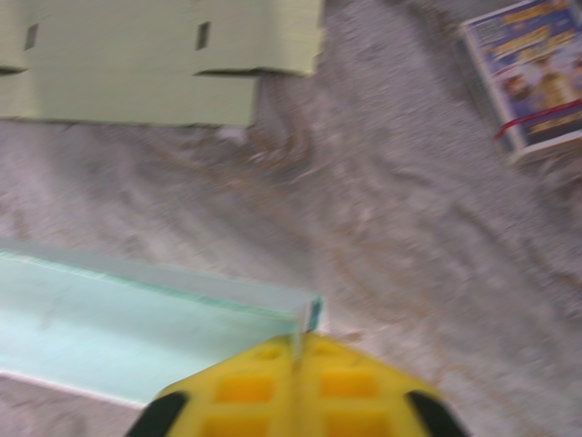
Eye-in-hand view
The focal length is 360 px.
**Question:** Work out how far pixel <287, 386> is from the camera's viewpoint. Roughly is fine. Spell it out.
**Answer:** Seven centimetres

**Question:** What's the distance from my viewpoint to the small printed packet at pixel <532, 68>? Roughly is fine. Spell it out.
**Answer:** Nineteen centimetres

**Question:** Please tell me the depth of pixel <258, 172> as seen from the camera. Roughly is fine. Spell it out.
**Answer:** Twenty-three centimetres

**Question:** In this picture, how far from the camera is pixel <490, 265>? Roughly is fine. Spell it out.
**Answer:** Nineteen centimetres

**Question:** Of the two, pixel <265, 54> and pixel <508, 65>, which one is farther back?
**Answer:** Pixel <265, 54>

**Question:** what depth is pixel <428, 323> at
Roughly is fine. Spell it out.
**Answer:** Nineteen centimetres

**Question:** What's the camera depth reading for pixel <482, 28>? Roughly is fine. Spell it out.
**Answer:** Twenty centimetres

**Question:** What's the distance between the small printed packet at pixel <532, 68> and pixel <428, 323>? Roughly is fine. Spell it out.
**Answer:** Fifteen centimetres

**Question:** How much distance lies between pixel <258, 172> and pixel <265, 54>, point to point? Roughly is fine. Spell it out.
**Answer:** Nine centimetres

